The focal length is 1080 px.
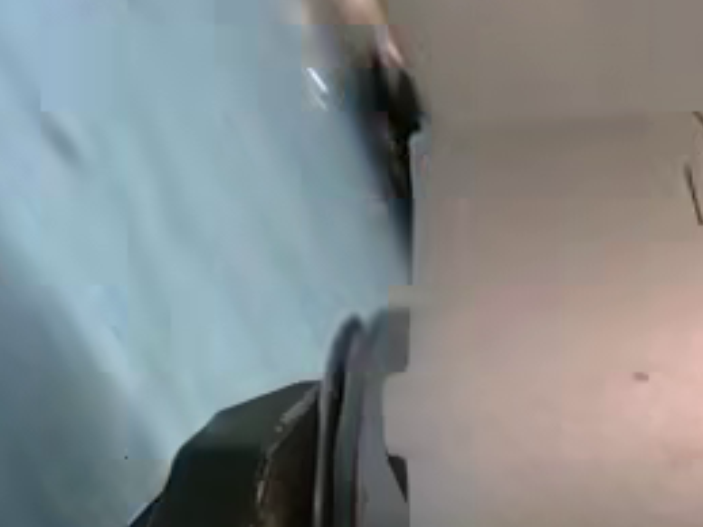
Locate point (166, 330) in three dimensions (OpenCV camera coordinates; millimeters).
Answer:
(-36, 14, 219)

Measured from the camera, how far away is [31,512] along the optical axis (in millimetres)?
139

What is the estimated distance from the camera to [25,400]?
148mm

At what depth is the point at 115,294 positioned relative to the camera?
0.197m

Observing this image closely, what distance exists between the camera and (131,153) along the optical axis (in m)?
0.233

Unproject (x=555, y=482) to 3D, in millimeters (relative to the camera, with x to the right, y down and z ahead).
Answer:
(14, 16, 74)

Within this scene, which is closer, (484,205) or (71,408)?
(484,205)

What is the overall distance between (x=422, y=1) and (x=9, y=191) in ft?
2.419

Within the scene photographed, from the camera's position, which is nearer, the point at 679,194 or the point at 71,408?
the point at 679,194

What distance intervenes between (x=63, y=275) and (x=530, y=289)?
0.353ft

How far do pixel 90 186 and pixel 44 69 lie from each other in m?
0.022

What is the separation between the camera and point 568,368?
80 millimetres

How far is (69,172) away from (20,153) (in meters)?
0.019

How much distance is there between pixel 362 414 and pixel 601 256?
24 mm

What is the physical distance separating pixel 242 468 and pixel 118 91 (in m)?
0.169

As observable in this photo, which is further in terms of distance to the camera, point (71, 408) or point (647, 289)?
point (71, 408)

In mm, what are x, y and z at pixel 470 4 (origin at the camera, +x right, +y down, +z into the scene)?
(96, -205, 857)

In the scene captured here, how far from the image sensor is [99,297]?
18.8cm

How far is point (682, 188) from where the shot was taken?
93 millimetres

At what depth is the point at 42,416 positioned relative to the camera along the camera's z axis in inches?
5.95

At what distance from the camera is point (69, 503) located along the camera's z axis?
0.150 m
